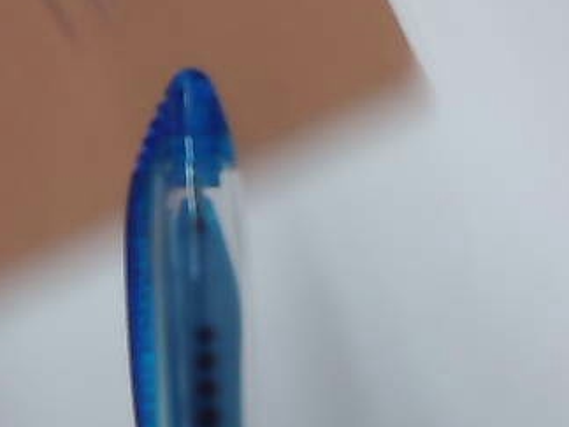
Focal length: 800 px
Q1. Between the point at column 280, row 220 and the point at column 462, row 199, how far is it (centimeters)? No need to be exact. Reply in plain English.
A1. Around 6 cm, point to point.

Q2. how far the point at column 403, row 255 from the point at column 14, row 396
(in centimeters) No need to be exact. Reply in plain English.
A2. Somewhere around 12 cm.

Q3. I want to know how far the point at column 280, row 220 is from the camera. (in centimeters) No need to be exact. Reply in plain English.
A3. Around 25 cm.

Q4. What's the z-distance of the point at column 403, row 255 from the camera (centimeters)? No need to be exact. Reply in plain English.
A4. That's 24 cm.

